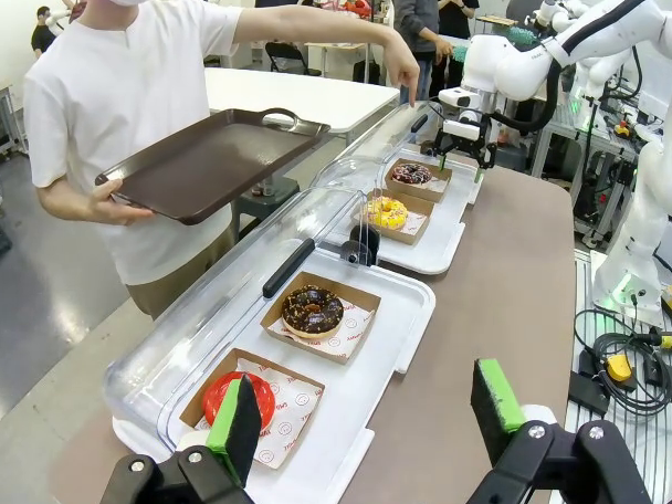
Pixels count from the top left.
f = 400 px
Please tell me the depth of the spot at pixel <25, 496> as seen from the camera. Roughly 37.7 in.
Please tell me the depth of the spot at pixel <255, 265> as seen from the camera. Roughly 17.3 in.
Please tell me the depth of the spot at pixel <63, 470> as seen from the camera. Roughly 15.1 in.
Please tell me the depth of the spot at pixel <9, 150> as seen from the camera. Roughly 122.6 in.
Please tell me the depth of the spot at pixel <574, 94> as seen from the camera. Roughly 89.5 in.
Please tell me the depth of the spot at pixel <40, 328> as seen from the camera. Roughly 62.5 in.
